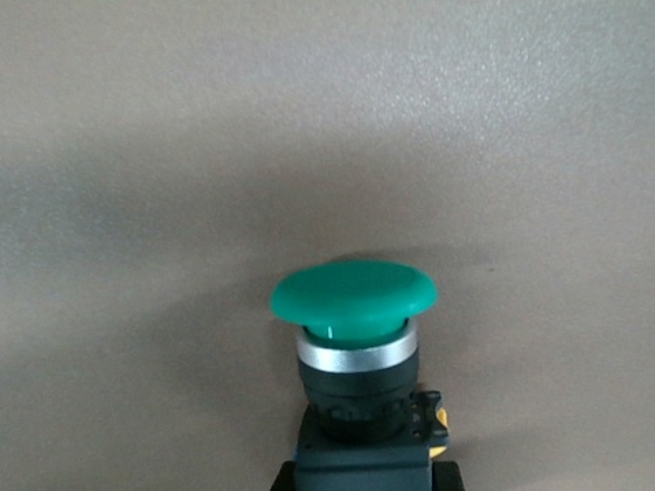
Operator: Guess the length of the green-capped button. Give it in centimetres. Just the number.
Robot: 4.0
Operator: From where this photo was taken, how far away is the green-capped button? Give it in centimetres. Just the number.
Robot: 12.6
